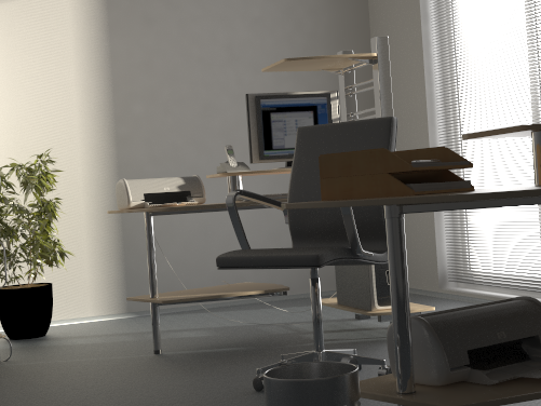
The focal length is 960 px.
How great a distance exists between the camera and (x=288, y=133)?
204 inches

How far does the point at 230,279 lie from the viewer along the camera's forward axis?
6.75 metres

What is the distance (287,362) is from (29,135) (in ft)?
10.5

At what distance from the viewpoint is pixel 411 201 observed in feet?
6.60

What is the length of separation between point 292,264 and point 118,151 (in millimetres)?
3257

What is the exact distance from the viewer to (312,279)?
3.81 meters

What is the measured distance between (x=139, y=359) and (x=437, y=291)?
2448mm

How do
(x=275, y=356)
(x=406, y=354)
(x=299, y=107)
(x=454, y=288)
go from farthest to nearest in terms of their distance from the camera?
(x=454, y=288)
(x=299, y=107)
(x=275, y=356)
(x=406, y=354)

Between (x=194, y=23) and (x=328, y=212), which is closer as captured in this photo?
(x=328, y=212)

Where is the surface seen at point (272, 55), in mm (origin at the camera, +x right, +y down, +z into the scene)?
(17, -1060, 6880)

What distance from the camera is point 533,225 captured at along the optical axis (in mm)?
5399

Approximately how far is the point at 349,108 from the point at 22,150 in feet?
7.30

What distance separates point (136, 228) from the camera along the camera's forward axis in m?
6.55

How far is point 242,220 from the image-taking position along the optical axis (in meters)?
6.79

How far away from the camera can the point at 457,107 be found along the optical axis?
6179mm

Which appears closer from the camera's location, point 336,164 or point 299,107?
point 336,164

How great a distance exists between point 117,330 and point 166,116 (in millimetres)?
1595

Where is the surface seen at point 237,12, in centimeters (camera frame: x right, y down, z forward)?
(-24, -135, 680)

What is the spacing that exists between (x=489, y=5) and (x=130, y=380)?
124 inches

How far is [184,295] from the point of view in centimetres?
486

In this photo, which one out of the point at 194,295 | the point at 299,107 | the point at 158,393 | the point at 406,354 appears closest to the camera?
the point at 406,354

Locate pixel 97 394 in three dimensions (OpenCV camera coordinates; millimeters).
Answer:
(-695, 773, 3903)
